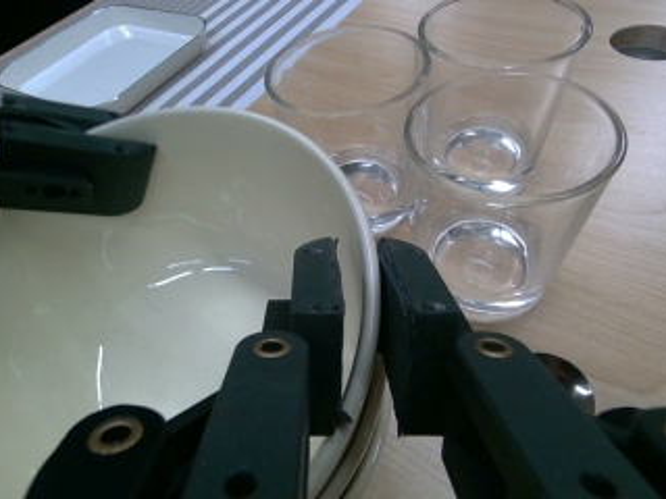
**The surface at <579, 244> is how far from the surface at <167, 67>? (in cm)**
about 32.9 cm

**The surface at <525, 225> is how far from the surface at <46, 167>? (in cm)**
about 14.3 cm

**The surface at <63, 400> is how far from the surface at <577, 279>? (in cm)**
about 21.6 cm

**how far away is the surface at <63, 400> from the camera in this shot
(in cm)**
about 13.1 cm

